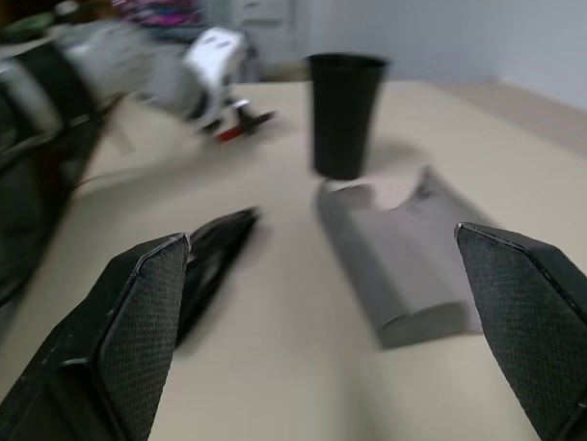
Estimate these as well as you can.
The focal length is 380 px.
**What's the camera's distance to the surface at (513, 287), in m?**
Depth: 0.077m.

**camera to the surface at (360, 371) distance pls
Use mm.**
Roughly 213mm.

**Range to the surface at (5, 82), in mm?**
It's 276mm away.

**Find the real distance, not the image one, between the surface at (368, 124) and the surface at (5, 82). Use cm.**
It's about 31.8cm.

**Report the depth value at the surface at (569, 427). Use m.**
0.063m from the camera.

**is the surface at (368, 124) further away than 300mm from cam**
Yes

